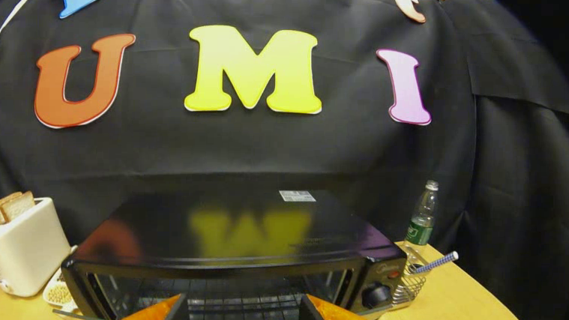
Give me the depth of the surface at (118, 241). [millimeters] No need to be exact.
The depth is 164 millimeters.

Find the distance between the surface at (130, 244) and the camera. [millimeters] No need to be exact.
Around 162 millimeters.

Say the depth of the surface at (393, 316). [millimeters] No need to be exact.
Its depth is about 277 millimeters.

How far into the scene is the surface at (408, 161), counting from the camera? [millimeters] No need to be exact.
669 millimeters from the camera.

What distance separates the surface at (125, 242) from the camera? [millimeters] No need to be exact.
Somewhere near 164 millimeters.

